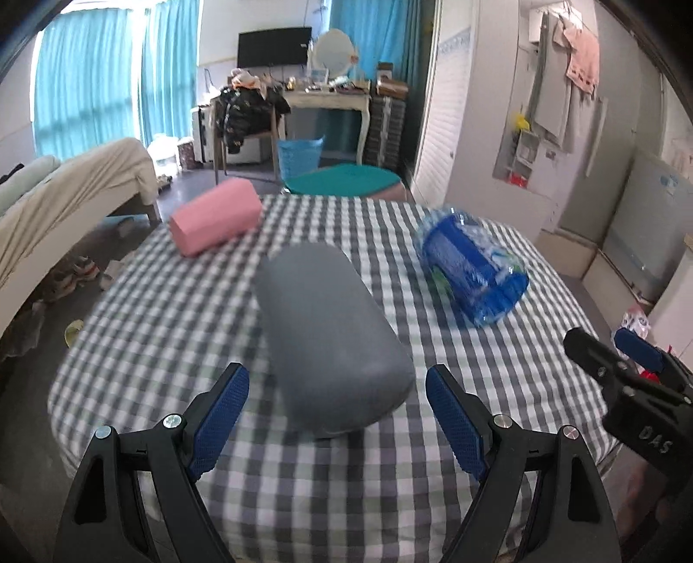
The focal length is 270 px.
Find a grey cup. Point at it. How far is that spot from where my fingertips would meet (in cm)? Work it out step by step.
Where the fingertips would meet: at (336, 366), depth ≈ 13.1 cm
Grey cup: at (329, 342), depth ≈ 11.6 cm
Forward = object depth - fingertip depth = 11.6 - 13.1 = -1.5 cm
Right of the fingertips ≈ -0.3 cm
Down from the fingertips ≈ -1.5 cm
Straight-line distance = sqrt(forward^2 + right^2 + down^2) = sqrt((-1.5)^2 + (-0.3)^2 + (-1.5)^2) = 2.1 cm
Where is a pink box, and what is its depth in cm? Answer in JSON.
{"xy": [214, 221], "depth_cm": 25.0}
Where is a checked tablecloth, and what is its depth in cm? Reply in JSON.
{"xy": [182, 329], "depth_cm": 19.0}
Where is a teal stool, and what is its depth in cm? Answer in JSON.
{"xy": [342, 182], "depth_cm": 58.4}
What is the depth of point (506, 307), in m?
0.209
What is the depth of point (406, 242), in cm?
31.1
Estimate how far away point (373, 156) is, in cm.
203.1
